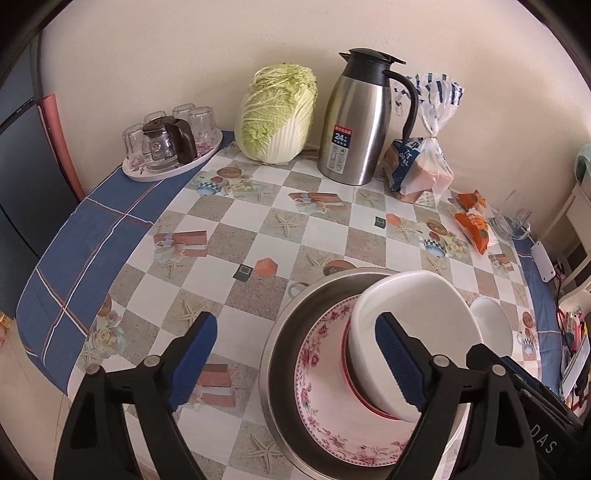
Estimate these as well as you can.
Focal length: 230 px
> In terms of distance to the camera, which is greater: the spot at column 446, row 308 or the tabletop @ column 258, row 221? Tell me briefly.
The farther one is the tabletop @ column 258, row 221.
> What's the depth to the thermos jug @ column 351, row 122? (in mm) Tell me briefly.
About 341 millimetres.
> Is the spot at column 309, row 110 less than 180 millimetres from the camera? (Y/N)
N.
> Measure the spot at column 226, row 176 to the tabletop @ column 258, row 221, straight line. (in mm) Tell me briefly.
143 millimetres or so.
